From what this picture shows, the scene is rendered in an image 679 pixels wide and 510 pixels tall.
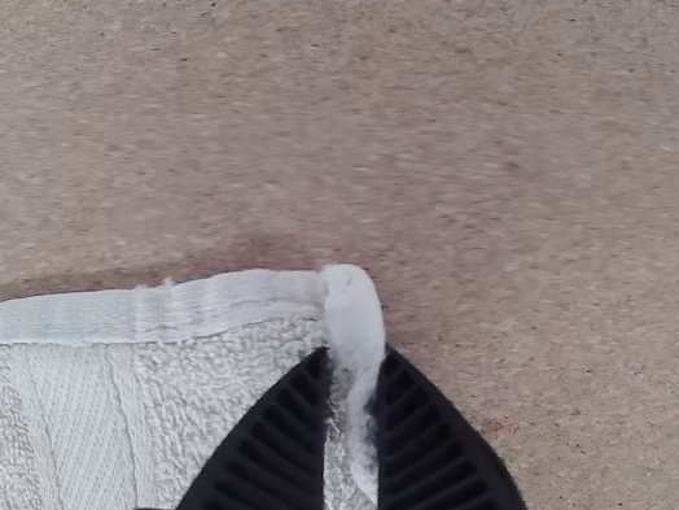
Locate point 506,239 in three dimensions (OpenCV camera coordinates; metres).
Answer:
(0.029, -0.003, 0.123)

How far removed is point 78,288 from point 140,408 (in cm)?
2.6

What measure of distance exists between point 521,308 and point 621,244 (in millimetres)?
22

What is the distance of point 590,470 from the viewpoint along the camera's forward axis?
0.402 feet

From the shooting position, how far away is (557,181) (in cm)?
12.2

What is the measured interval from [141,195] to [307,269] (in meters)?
0.034

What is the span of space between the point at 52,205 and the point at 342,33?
0.064m

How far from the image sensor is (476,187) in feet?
0.404

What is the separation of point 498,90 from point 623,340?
5.1 centimetres

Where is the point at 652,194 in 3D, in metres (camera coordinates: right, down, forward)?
(0.058, -0.012, 0.121)

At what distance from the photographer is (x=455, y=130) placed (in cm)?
12.3

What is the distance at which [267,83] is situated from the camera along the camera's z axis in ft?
0.411

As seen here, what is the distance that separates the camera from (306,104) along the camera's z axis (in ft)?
0.409

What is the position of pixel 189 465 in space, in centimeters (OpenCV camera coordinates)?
(-2.9, 3.9, 12.8)

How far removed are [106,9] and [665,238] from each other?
0.117 meters

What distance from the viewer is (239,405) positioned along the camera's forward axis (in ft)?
0.415

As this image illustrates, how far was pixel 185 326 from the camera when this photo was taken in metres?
0.126

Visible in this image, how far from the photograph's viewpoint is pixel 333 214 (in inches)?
4.91
